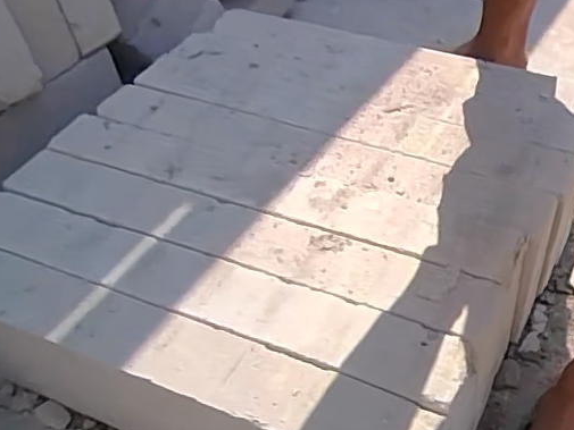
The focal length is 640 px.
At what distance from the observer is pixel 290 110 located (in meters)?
0.86

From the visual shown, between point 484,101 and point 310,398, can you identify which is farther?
point 484,101

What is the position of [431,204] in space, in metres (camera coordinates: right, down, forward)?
(0.157, -0.010, 0.685)

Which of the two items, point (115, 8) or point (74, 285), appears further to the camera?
point (115, 8)

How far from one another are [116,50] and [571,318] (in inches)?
29.82

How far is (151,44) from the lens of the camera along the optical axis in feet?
3.63

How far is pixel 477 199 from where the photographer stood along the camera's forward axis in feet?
2.24

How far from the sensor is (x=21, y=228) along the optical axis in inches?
29.81

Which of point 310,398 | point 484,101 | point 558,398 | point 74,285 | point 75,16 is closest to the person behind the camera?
point 310,398

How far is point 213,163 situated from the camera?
0.79 metres

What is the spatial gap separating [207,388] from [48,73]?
0.56 meters

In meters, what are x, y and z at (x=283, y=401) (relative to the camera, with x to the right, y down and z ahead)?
(-0.003, 0.161, 0.541)

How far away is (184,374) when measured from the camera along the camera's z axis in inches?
22.77

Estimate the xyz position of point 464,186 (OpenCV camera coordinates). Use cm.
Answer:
(19.8, -3.1, 70.1)

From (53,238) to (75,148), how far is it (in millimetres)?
152

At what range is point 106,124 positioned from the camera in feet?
2.87

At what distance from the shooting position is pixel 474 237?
25.09 inches

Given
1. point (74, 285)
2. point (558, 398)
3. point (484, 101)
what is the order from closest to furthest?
point (558, 398) → point (74, 285) → point (484, 101)

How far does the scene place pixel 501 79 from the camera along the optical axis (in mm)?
839

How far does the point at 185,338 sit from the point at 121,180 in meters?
0.28

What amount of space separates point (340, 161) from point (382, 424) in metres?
0.34

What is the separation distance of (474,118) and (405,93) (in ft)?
0.33

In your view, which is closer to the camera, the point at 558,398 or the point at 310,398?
the point at 310,398
